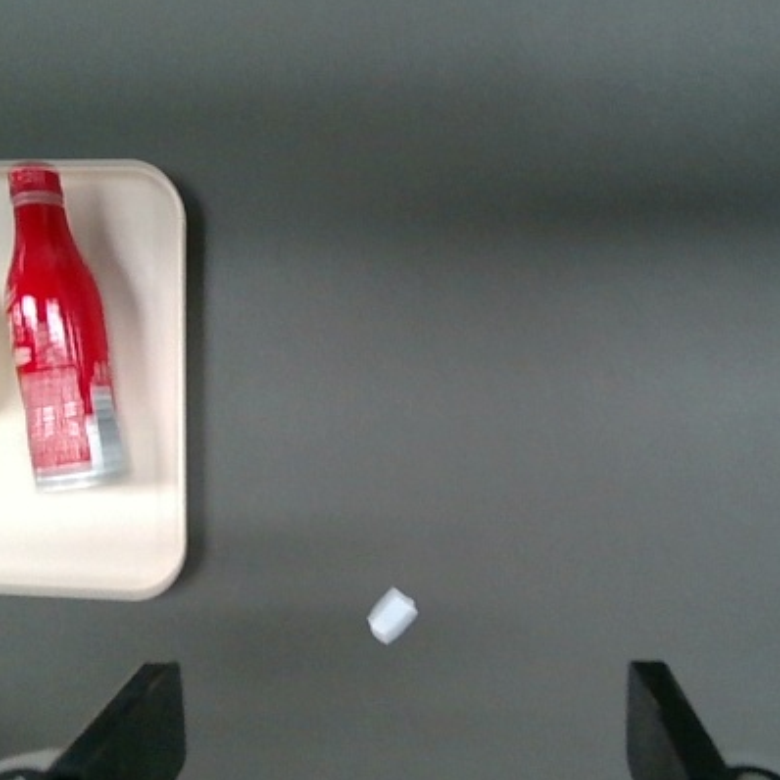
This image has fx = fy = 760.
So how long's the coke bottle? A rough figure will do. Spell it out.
Nineteen centimetres
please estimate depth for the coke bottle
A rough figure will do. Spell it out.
Forty-four centimetres
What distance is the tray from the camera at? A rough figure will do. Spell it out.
Forty-eight centimetres
